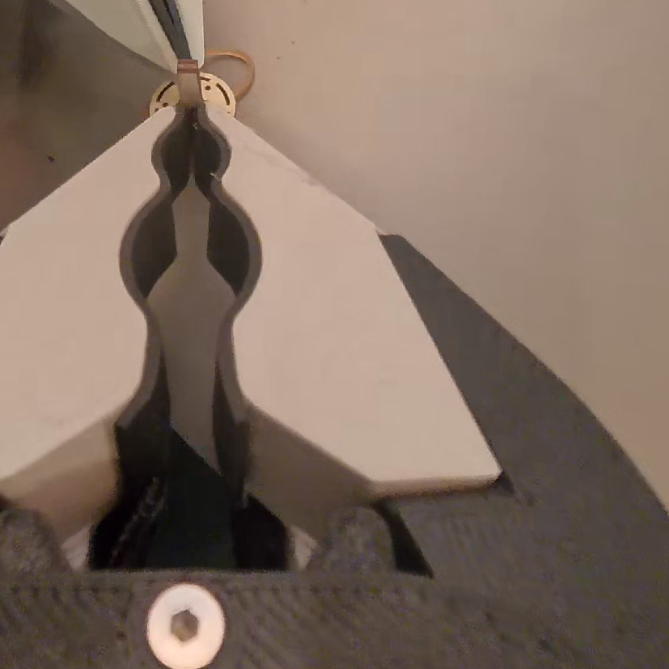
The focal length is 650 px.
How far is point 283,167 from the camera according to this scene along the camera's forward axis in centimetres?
10.8

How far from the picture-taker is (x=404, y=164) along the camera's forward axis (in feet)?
0.544

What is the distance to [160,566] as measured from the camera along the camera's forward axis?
0.475 feet

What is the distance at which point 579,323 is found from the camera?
0.156 m

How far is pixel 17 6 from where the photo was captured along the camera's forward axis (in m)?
0.182

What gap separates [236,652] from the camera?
0.055 m

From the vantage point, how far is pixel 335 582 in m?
0.060
